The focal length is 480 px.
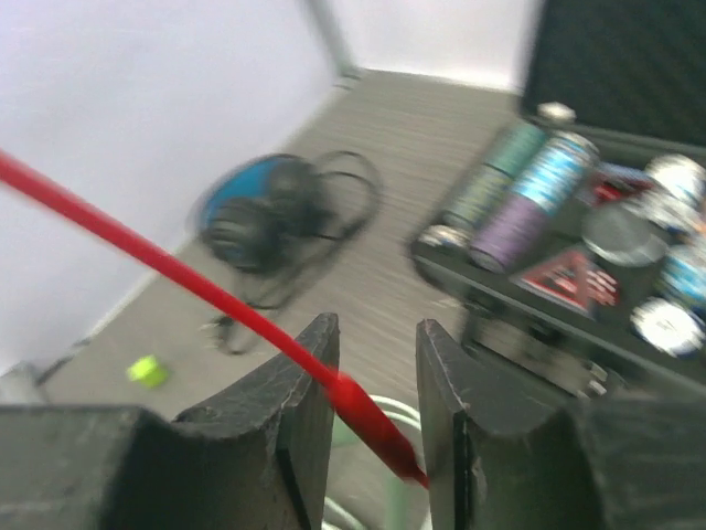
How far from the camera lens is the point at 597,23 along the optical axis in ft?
1.534

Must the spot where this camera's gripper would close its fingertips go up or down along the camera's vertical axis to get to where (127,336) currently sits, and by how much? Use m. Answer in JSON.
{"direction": "down", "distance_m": 0.077}

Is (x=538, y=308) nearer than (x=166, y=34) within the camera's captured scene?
Yes

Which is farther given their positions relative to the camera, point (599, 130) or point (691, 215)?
point (599, 130)

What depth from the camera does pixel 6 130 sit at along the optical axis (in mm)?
621

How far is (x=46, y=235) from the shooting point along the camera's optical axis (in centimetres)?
69.4

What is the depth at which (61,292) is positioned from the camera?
73.1cm

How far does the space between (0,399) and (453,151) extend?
0.709 metres

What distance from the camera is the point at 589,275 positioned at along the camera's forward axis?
15.28 inches

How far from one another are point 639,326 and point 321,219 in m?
0.386

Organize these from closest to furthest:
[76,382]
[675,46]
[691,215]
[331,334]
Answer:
[331,334]
[691,215]
[675,46]
[76,382]

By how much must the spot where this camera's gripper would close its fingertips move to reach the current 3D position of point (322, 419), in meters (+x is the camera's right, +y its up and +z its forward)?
(-0.014, -0.015, -0.040)

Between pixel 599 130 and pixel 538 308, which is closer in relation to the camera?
pixel 538 308

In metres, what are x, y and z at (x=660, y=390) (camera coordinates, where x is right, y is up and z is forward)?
(0.230, -0.094, 0.338)

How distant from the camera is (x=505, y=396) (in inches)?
3.26

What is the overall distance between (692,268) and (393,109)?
20.08 inches

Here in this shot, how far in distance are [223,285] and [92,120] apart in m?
0.295

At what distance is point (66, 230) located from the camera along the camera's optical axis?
2.317 feet

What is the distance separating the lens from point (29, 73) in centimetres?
61.7

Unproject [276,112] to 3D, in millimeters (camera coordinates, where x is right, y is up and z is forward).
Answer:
(-136, 274, 870)

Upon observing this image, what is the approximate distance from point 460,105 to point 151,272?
537 millimetres

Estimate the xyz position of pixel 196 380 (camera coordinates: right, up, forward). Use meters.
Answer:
(-0.180, -0.134, 0.564)

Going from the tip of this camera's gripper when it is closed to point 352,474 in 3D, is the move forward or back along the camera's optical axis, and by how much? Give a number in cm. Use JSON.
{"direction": "forward", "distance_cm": 27.1}

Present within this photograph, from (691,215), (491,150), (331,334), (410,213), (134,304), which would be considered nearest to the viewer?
(331,334)

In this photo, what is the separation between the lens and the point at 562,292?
1.274ft

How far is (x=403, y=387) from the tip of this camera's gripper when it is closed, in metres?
0.321

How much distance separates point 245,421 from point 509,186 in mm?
454
